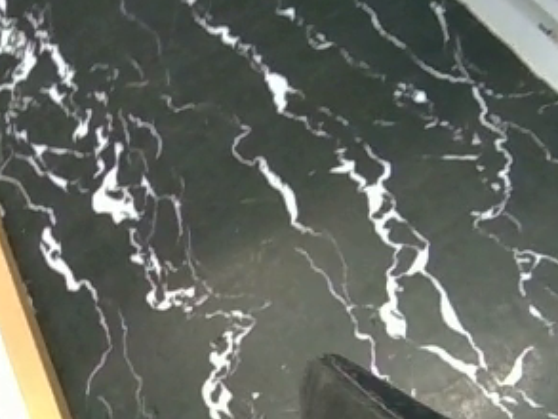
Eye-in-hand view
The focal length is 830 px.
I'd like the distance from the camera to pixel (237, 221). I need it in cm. 50.6cm
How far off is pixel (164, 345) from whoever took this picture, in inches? 19.2in
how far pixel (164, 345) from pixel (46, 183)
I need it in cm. 14.9cm
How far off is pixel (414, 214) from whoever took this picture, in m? 0.480m
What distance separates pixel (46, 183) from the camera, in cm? 55.2cm
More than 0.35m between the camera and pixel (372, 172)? yes
